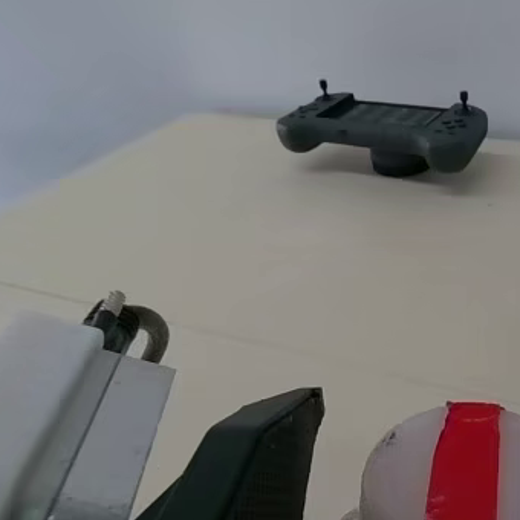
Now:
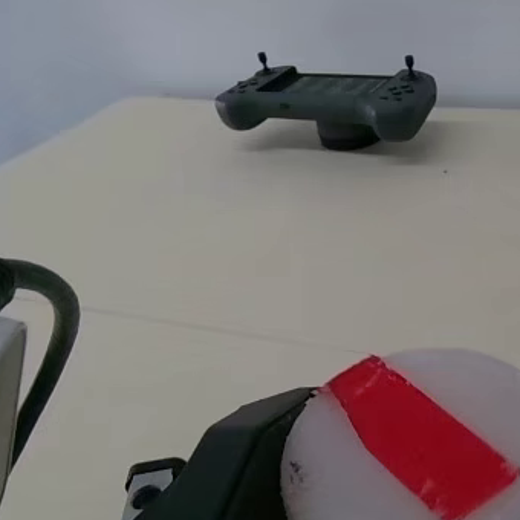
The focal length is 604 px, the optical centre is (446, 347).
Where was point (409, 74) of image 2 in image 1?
[462, 108]
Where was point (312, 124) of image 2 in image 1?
[366, 151]
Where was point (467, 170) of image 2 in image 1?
[512, 204]
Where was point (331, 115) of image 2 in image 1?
[386, 144]
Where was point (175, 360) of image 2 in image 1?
[231, 372]
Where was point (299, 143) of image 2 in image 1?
[351, 167]
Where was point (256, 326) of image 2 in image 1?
[307, 345]
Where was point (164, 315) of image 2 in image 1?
[222, 328]
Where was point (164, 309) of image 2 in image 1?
[222, 322]
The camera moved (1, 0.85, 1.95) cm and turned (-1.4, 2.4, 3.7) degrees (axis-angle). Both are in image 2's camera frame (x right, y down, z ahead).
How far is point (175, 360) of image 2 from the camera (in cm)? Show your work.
Same point in image 1: (231, 372)
Lens distortion: small
Corrected for the turn = (231, 372) rotated by (1.4, -2.4, -3.7) degrees = (204, 372)
Parallax in x = 204 - 175 = 29 px
Pixels from centre = 204 - 446 = -242 px
Depth = (focal length * move right - pixels from centre * move ahead) / parallax = (604 * 1 - (-242) * 1.95) / 29 = (604 - (-471.9)) / 29 = 1075.9 / 29 = 37.1 cm
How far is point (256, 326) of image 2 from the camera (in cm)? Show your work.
Same point in image 1: (307, 345)
Lens distortion: small
Corrected for the turn = (307, 345) rotated by (1.4, -2.4, -3.7) degrees = (280, 340)
Parallax in x = 280 - 256 = 24 px
Pixels from centre = 280 - 446 = -166 px
Depth = (focal length * move right - pixels from centre * move ahead) / parallax = (604 * 1 - (-166) * 1.95) / 24 = (604 - (-323.7)) / 24 = 927.7 / 24 = 38.7 cm
